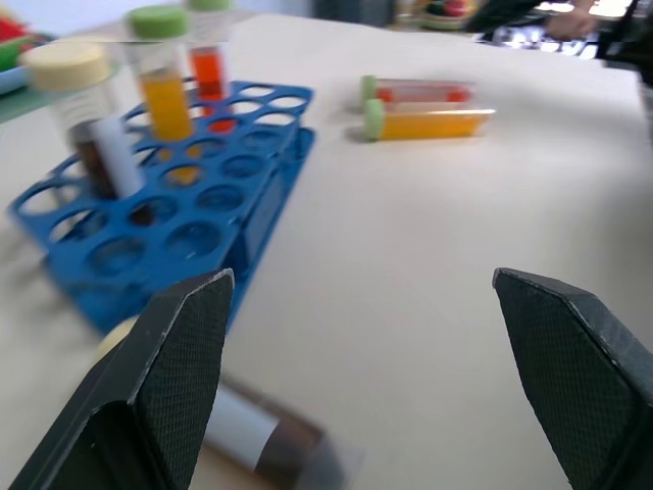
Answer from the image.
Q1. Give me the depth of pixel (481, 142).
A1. 36.1 cm

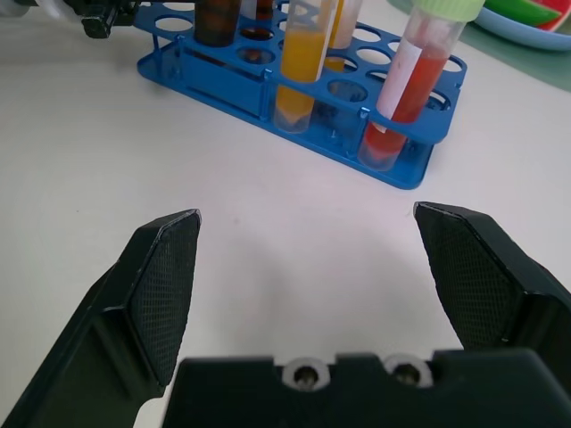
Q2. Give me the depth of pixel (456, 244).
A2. 8.0 cm

